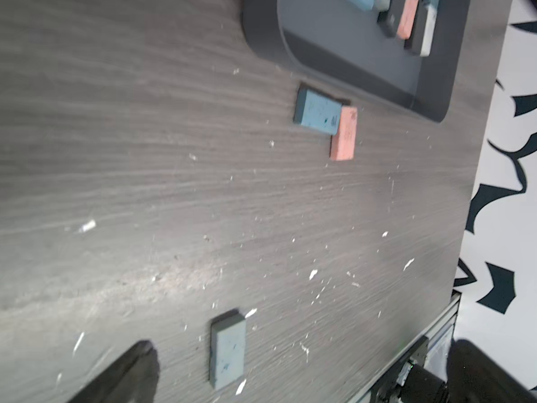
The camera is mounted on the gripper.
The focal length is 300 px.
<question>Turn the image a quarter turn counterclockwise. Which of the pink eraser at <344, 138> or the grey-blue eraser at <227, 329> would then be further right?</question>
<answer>the grey-blue eraser</answer>
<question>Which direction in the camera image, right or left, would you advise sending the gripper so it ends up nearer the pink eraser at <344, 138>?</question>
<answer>right</answer>
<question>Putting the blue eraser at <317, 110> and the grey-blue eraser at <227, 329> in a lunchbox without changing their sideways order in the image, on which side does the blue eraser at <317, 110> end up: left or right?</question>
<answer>right</answer>
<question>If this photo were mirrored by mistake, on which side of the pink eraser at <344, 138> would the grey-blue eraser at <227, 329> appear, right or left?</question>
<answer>right</answer>
